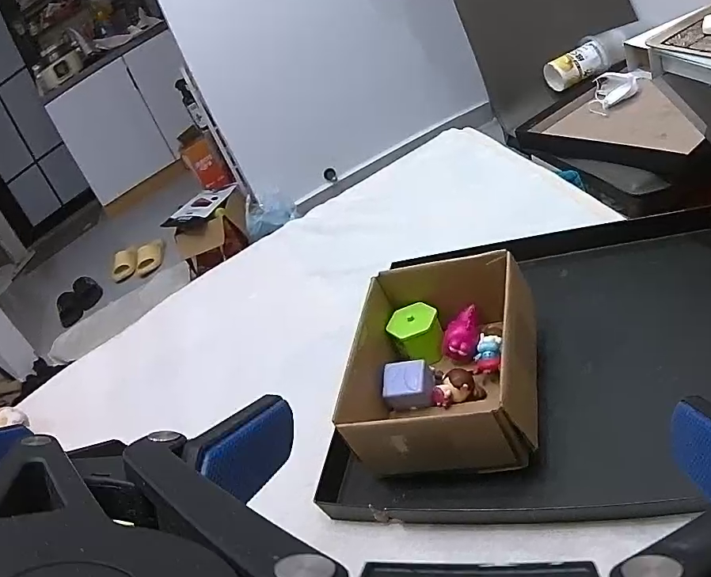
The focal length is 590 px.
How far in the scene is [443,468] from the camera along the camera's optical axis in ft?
1.630

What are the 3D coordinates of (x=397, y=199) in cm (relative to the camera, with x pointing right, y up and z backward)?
(6.6, 14.0, -92.4)

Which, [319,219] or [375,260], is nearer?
[375,260]

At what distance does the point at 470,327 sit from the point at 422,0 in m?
1.516

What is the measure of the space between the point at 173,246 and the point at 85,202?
141.7cm

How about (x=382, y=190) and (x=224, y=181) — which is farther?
(x=224, y=181)

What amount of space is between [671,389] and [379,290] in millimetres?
307

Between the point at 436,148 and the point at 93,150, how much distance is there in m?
2.306

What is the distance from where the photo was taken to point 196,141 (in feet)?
7.733

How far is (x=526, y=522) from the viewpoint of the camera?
439 mm

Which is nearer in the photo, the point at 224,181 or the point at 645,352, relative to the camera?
the point at 645,352

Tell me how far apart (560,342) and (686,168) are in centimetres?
32.2

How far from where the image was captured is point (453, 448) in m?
0.469

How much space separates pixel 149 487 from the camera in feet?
0.264

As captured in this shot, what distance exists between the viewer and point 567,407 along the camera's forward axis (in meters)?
0.505

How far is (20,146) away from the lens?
9.870ft

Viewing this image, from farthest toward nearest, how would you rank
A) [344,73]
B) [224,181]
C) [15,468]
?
[224,181], [344,73], [15,468]

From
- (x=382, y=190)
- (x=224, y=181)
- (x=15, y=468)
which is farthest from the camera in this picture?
(x=224, y=181)

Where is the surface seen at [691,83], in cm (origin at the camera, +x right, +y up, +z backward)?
(36.0, 22.6, -54.0)

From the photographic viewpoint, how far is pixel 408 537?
48.0cm

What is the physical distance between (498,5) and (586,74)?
0.702 feet

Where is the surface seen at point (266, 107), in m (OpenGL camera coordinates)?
(-0.293, 0.557, -1.779)

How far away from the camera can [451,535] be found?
1.524 feet
